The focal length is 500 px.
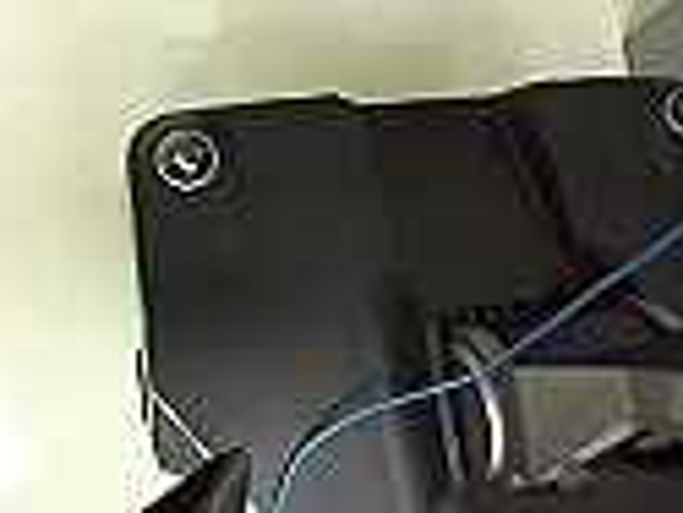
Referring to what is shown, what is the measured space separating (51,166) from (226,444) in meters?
0.51

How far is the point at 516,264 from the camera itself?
1.666ft

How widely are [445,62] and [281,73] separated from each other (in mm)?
282

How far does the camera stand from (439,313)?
46.8 cm

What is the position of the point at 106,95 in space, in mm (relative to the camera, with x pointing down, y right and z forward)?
(-235, -342, 705)

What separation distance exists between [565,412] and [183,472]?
0.31 meters

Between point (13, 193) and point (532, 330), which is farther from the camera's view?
point (13, 193)

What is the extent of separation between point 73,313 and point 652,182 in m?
0.72

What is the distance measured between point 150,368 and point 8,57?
569mm

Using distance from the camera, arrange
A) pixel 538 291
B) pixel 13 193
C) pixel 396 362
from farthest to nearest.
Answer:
pixel 13 193 → pixel 538 291 → pixel 396 362

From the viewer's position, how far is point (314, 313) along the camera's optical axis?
0.42 metres

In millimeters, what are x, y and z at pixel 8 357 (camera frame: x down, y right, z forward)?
(134, -440, 632)

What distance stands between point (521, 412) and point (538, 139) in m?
0.31

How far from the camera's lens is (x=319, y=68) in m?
0.79

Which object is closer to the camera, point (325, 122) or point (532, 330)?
point (532, 330)

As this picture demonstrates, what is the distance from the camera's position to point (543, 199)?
52.8 centimetres

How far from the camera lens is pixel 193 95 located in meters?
0.73

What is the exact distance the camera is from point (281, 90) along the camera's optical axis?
77.0 cm

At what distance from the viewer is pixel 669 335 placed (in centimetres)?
37.1

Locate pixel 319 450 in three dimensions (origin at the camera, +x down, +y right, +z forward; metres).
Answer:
(0.155, -0.018, 0.395)

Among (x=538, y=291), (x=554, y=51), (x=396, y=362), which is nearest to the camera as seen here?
(x=396, y=362)

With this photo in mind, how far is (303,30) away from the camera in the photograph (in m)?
0.79
